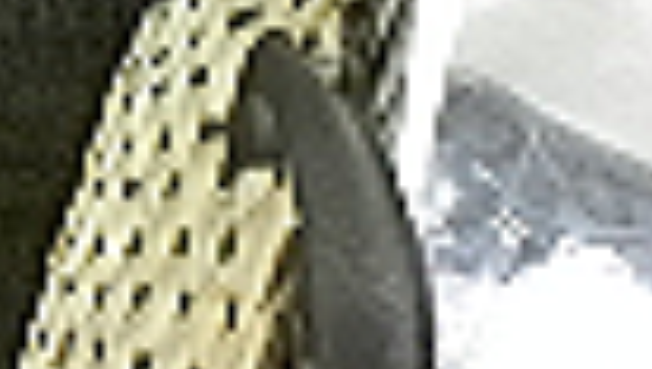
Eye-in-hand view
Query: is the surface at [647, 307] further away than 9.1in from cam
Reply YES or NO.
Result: YES
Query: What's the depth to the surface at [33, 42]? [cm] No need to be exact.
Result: 29
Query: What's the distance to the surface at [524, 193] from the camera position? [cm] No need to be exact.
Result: 30
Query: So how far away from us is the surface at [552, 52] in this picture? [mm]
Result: 274
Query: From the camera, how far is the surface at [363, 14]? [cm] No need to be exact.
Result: 18
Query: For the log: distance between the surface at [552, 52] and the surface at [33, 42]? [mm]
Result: 174
